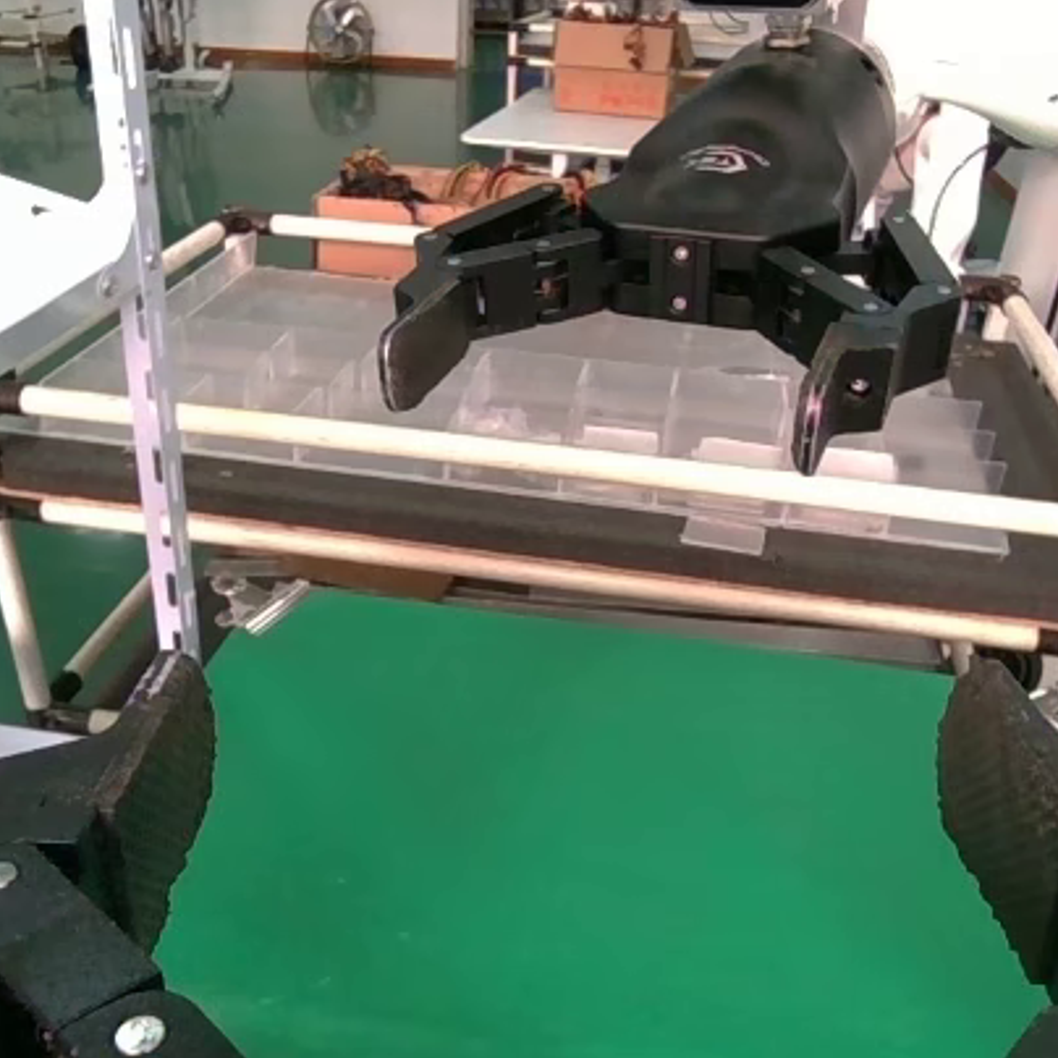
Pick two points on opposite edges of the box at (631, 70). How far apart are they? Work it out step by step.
True size ≈ 36.4 cm
Edges: (556, 70), (679, 70)
Apparent size = 679 - 556 = 123 px
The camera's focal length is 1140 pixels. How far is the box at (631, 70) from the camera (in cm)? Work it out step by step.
Depth = focal length · true size / apparent size = 1140 · 36.4 / 123 = 337.4 cm
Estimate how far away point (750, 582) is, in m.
0.99
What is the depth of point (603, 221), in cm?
31.6
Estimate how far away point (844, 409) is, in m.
0.27
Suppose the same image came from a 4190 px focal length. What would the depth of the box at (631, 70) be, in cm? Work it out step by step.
Depth = focal length · true size / apparent size = 4190 · 36.4 / 123 = 1240.0 cm
